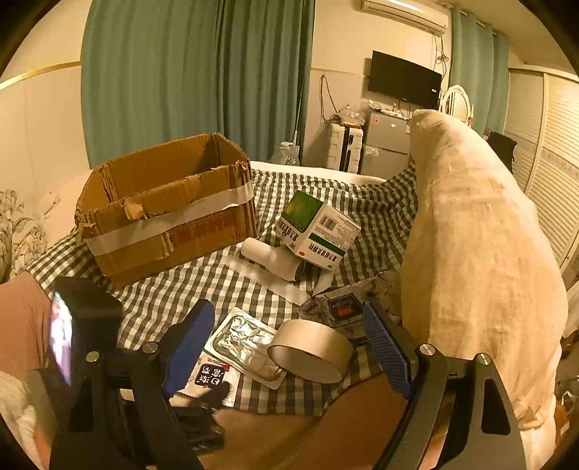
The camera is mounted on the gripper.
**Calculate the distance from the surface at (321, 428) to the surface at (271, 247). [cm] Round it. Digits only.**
25

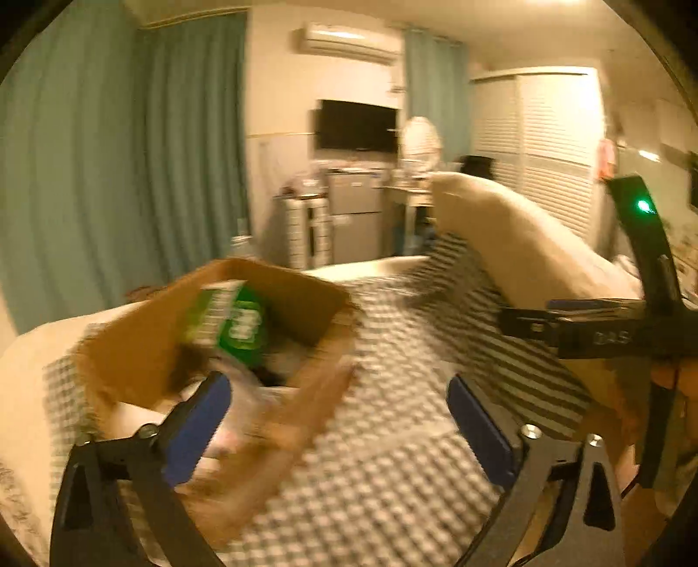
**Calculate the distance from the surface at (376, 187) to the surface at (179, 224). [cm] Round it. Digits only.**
155

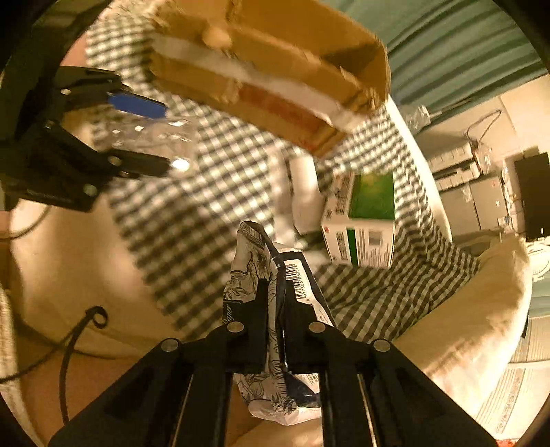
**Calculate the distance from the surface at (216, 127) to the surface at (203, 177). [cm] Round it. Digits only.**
7

